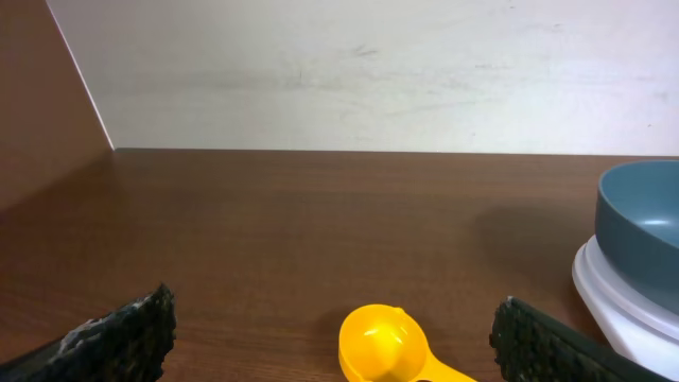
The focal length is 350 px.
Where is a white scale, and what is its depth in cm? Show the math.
Pixel: (638, 324)
Edge pixels: (607, 338), (645, 297)
Span in pixels = sqrt((645 - 607)^2 + (338 - 297)^2) = 56 px
Physical span ≈ 4.1 cm
Distance from the camera = focal length * physical span / span in pixels = 350 * 4.1 / 56 = 25.6 cm
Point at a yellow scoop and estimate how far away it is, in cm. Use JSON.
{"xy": [385, 353], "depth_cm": 26.8}
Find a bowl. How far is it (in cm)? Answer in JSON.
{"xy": [638, 202], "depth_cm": 31.7}
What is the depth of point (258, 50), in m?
0.57
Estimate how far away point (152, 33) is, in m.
0.58
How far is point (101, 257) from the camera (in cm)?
39.4
